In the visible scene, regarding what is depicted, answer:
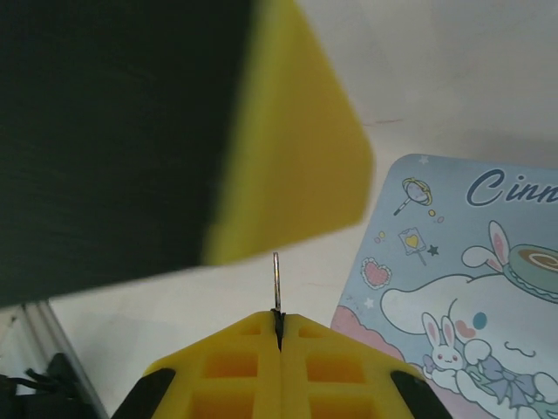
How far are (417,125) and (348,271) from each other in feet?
0.465

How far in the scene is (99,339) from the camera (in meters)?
0.461

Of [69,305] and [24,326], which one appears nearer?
[69,305]

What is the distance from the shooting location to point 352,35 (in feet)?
1.267

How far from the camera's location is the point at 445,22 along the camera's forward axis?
1.055 feet

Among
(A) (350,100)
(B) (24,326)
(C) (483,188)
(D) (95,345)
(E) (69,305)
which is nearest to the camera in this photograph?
(C) (483,188)

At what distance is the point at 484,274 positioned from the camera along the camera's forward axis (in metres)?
0.168

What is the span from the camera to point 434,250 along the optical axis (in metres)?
0.186

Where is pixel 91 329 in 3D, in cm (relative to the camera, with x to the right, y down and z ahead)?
(-26.4, 17.0, 48.2)

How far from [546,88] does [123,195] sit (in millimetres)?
315

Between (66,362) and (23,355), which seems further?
(23,355)

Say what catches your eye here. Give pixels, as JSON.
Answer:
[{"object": "thin grey metal key", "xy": [277, 278]}]

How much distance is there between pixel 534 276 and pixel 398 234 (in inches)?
2.61

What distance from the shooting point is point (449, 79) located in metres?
0.299

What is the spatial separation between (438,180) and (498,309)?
0.246 feet

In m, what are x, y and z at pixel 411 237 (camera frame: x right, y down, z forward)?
(0.077, 0.016, 0.195)

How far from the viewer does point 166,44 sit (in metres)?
0.040

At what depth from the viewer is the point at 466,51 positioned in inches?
11.74
